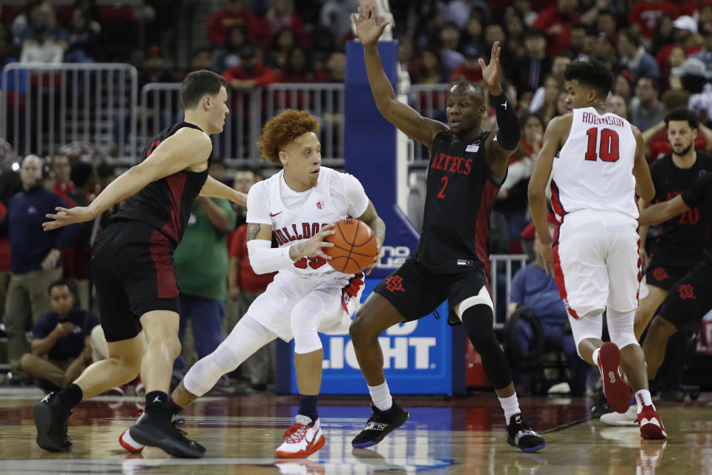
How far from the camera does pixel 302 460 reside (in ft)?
36.1

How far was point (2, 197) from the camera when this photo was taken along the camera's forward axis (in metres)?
25.0

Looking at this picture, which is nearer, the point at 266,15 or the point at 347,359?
the point at 347,359

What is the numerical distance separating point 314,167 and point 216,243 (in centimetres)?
845

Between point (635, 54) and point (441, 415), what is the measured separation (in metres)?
12.0

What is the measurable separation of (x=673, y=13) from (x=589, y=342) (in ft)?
60.5

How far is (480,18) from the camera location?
30984mm

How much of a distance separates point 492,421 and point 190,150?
4.34 meters

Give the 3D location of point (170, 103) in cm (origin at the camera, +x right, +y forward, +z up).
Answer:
(-252, 2852, 183)

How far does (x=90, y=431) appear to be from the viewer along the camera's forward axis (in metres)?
13.6

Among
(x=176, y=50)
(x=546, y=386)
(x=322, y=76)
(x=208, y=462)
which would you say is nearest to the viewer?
(x=208, y=462)

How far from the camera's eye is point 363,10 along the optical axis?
13.3 m

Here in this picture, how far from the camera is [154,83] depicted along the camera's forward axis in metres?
29.0

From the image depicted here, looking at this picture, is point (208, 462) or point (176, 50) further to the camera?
point (176, 50)

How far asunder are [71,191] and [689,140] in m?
9.95

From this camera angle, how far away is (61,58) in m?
31.0

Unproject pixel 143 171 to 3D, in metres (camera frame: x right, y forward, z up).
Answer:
(-1.16, 11.38, 0.36)

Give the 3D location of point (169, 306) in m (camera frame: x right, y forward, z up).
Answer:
(-1.02, 11.48, -0.38)

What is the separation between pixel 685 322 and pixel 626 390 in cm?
406

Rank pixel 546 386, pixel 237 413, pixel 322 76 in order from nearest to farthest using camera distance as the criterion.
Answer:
pixel 237 413 → pixel 546 386 → pixel 322 76

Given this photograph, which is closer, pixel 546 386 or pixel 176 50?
pixel 546 386

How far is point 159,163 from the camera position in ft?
37.6

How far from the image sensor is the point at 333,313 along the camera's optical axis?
11.9 meters
